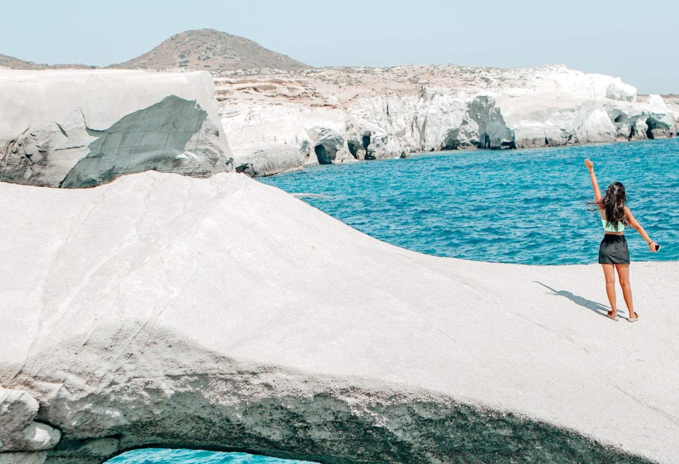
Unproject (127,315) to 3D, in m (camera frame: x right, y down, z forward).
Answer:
(-1.46, 0.58, 5.45)

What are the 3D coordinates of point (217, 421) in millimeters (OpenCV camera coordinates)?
(-883, 1365, 5710)

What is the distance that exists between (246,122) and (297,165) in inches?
187

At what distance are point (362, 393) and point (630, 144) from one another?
68081mm

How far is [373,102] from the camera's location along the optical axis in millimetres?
71224

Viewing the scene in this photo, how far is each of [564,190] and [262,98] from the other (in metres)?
34.5

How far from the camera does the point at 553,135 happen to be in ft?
229

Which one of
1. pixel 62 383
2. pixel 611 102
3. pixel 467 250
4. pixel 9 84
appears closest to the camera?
pixel 62 383

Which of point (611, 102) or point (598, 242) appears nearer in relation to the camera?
point (598, 242)

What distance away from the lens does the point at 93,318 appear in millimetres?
5425

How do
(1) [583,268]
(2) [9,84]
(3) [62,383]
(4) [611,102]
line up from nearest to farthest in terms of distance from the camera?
(3) [62,383] < (1) [583,268] < (2) [9,84] < (4) [611,102]

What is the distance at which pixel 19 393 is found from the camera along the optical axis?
5177mm

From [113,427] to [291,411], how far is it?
1321mm

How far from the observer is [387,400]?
5408 millimetres

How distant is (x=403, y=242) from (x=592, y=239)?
5213 millimetres

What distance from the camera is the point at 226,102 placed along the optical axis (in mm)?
61225

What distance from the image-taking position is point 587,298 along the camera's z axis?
817 cm

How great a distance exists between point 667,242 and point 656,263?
11552 millimetres

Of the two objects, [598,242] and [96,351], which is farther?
[598,242]

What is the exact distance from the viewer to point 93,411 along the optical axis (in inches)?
218

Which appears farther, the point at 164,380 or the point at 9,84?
the point at 9,84

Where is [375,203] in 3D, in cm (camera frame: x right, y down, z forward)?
(153, -121, 3436)

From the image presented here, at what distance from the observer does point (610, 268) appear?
308 inches
